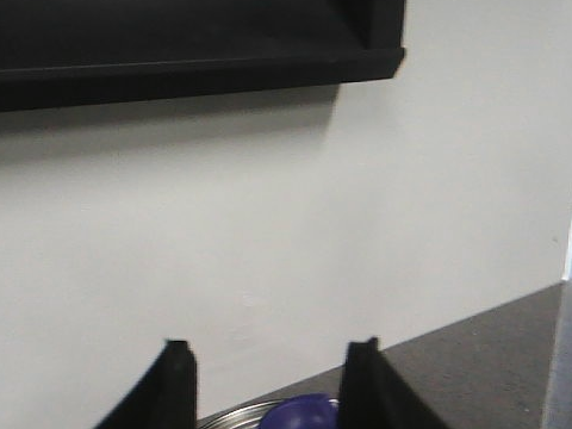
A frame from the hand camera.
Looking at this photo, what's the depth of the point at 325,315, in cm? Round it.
57cm
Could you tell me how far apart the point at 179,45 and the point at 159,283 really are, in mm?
188mm
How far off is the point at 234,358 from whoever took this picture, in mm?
524mm
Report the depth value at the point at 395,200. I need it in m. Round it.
0.58m
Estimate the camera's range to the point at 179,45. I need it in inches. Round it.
14in
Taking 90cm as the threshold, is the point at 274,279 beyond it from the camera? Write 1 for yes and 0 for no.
0
